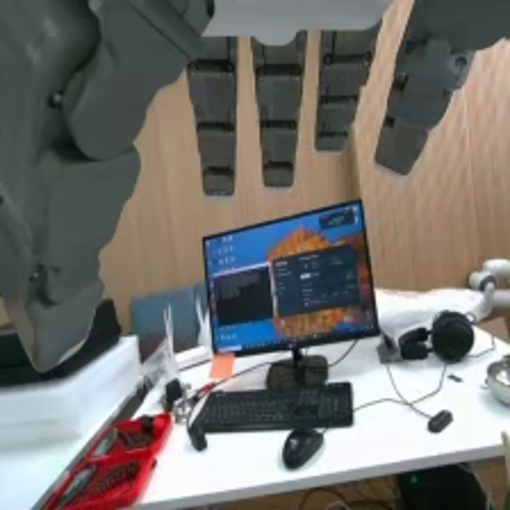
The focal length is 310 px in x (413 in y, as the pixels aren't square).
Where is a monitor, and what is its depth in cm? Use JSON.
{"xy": [299, 283], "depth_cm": 101.9}
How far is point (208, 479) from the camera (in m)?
0.70
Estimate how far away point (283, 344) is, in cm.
102.3
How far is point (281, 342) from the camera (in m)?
1.03
